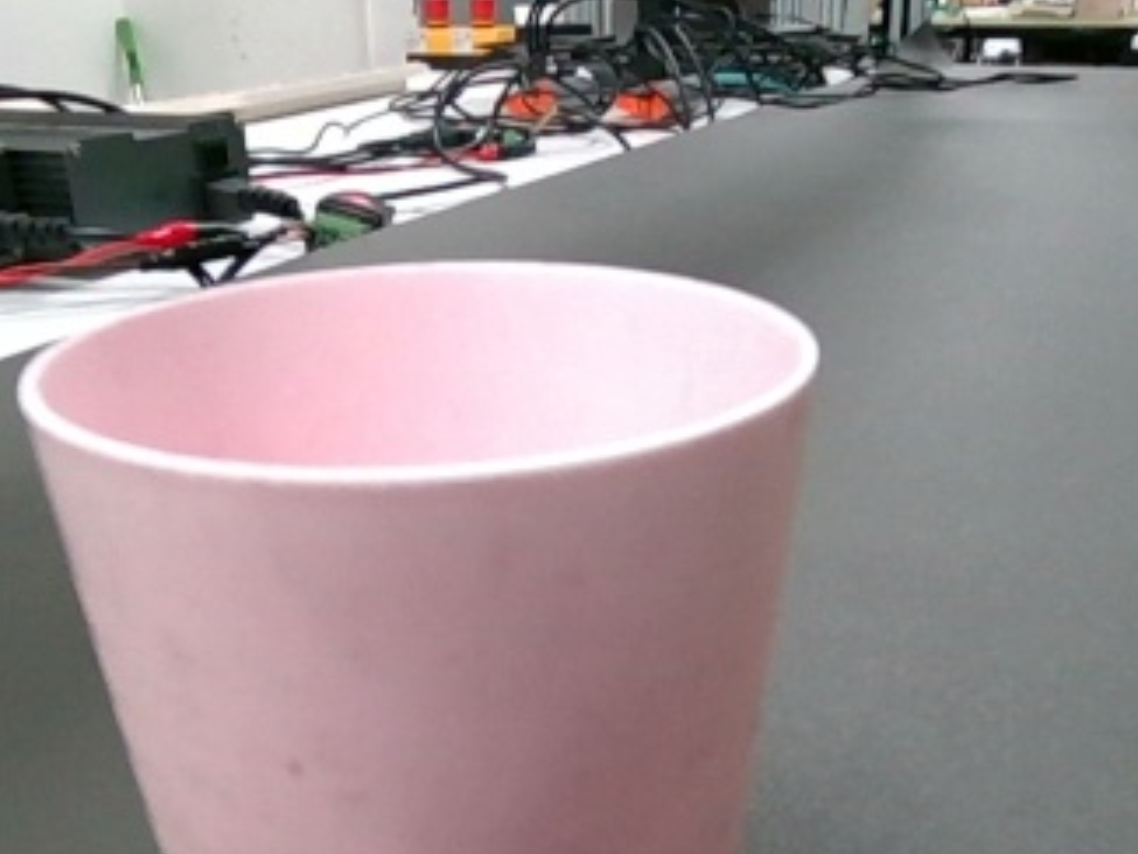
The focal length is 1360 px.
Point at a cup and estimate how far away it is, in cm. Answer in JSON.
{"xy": [432, 533], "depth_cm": 9.8}
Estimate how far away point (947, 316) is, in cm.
47.9
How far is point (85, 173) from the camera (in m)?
0.586
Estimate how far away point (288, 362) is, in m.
0.157
